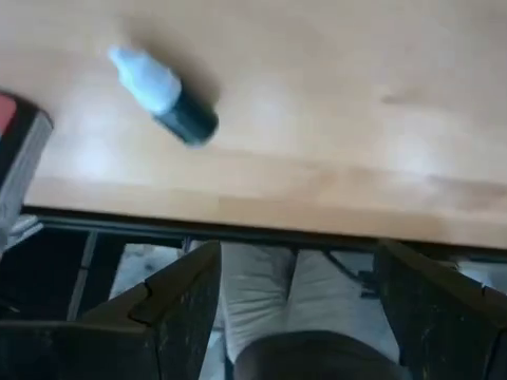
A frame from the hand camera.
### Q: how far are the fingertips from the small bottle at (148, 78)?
8.2 centimetres

